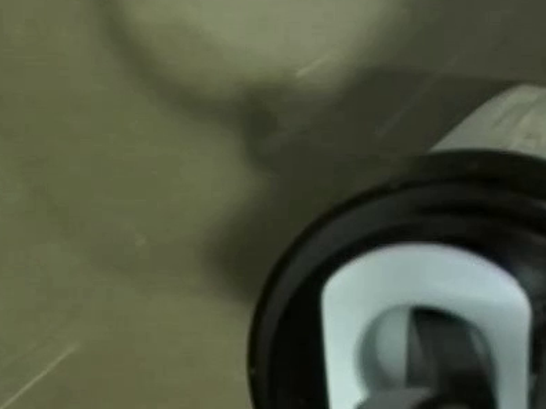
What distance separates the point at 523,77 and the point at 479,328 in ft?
0.564

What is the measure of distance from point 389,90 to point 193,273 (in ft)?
0.364

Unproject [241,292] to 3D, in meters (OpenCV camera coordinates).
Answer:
(-0.012, 0.034, 0.391)

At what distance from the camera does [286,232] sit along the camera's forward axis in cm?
37.3

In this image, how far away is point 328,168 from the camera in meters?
0.358

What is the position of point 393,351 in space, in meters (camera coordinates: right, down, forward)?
(0.021, 0.026, 0.176)

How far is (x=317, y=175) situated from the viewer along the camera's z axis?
361 millimetres

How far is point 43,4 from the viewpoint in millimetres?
379

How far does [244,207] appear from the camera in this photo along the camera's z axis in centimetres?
37.7

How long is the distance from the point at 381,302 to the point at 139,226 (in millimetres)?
235

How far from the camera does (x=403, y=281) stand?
0.562ft

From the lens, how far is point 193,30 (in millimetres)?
360

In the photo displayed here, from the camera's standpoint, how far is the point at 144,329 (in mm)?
414

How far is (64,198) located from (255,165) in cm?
8.6

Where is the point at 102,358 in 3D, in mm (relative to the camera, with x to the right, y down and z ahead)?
(-72, 66, 430)

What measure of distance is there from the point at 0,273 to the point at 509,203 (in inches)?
12.04

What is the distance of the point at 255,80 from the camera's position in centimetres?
35.7
